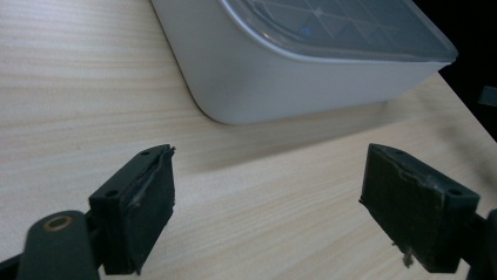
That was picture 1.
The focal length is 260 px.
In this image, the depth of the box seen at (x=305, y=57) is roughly 13.2 cm.
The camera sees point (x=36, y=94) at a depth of 13.8 cm.
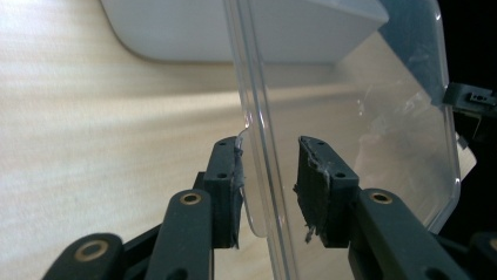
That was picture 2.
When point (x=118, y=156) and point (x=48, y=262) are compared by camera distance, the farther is point (x=118, y=156).
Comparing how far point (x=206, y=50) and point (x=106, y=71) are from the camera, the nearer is point (x=106, y=71).
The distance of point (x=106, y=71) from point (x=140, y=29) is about 3.5 cm.
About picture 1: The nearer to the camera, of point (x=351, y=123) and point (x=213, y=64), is point (x=213, y=64).
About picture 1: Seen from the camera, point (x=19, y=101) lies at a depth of 13.2 cm.
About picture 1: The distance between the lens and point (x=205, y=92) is 16.9 cm.
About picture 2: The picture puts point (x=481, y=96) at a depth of 28.0 cm.
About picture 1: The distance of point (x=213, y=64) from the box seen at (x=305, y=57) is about 5.5 cm.
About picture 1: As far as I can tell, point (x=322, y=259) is 17.2 cm from the camera.
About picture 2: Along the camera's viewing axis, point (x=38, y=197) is 11.4 cm out.
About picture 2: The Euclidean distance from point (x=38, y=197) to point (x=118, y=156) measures 3.9 cm.
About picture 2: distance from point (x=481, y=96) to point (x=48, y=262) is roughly 39.5 cm
